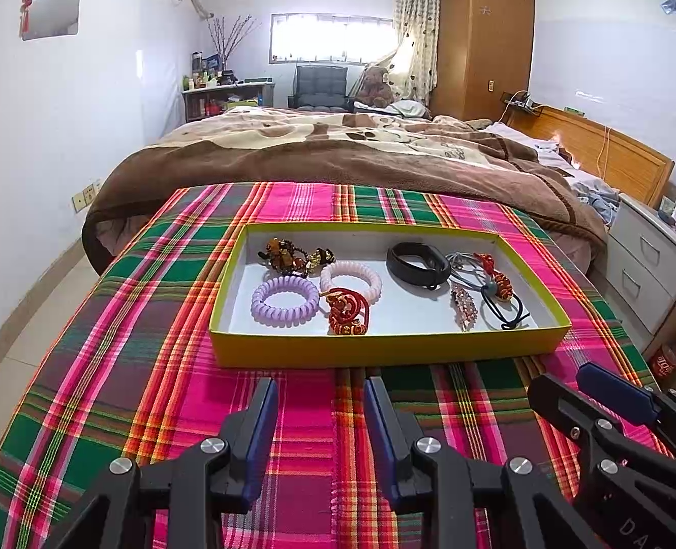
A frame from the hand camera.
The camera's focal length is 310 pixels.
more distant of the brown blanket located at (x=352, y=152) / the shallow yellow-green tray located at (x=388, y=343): The brown blanket.
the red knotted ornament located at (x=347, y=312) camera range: 23.4 centimeters.
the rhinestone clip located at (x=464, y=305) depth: 25.9 centimeters.
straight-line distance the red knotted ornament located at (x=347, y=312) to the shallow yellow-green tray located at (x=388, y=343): 5.3 centimeters.
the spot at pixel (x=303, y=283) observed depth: 26.2 centimeters.
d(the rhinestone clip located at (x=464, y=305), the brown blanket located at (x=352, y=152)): 75.0 centimeters.
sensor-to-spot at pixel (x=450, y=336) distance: 19.1 centimeters.
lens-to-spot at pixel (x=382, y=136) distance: 111.8 centimeters.
